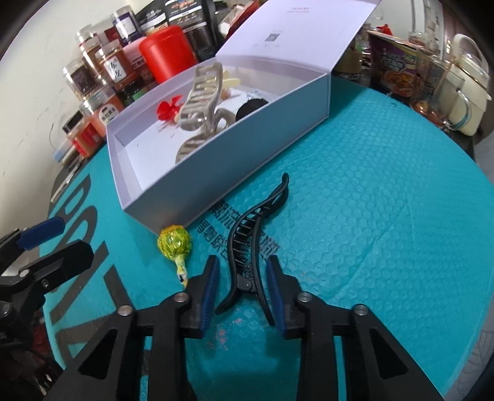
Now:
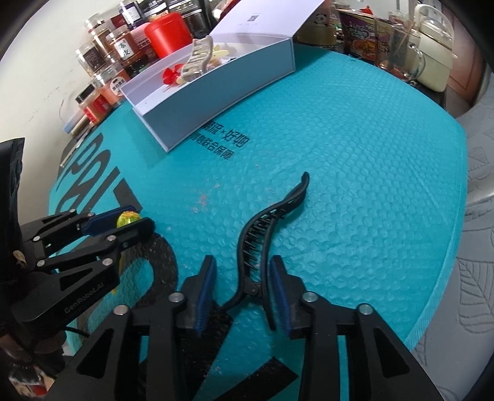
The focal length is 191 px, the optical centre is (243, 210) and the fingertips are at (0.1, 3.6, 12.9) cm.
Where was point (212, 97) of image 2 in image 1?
[225, 169]
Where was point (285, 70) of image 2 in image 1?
[317, 118]
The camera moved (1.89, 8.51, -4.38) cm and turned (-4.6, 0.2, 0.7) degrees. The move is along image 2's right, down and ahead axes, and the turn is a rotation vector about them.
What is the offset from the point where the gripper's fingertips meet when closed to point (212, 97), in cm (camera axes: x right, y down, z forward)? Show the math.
In image 1: (225, 169)
Lens distortion: too large to triangulate
Depth ~ 18.5 cm
Right of the camera ~ -3.4 cm
Down from the camera ~ -12.7 cm
Offset = (right, down, depth) - fingertips = (-3.4, -12.7, 18.5) - (0.1, 3.6, 12.9) = (-3.5, -16.3, 5.6) cm
Between the fingers? no
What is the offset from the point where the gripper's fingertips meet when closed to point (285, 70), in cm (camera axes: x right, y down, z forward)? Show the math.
In image 1: (317, 118)
Lens distortion: large, but it mostly cancels out here
Corrected for the turn = (317, 118) rotated by (4.6, -0.2, -0.7) degrees = (318, 97)
Shift in x = 318 - 285 = 33 px
Pixels from centre = 318 - 243 = 75 px
Depth = (focal length * move right - pixels from centre * move ahead) / shift = (191 * 1.89 - 75 * (-4.38)) / 33 = (360.99 - (-328.5)) / 33 = 689.49 / 33 = 20.9 cm
Right of the camera ~ 5.9 cm
Down from the camera ~ -19.7 cm
Offset = (right, down, depth) - fingertips = (5.9, -19.7, 20.9) - (0.1, 3.6, 12.9) = (5.8, -23.3, 8.0) cm
Between the fingers? no
